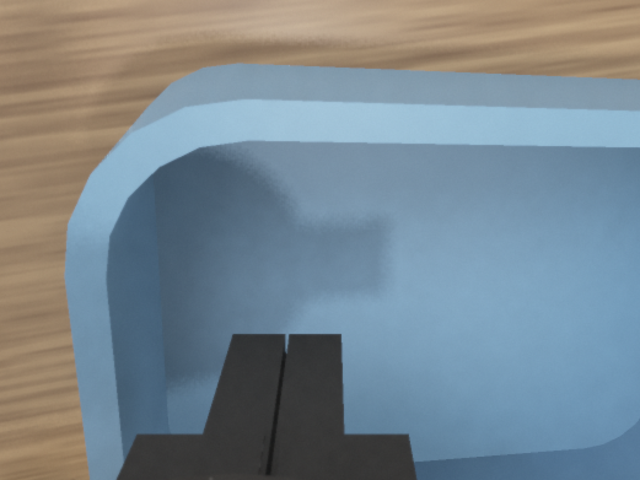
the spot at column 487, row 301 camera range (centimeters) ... 20.9
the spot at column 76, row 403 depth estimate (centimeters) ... 20.3
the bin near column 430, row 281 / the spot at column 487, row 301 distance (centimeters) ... 2.4
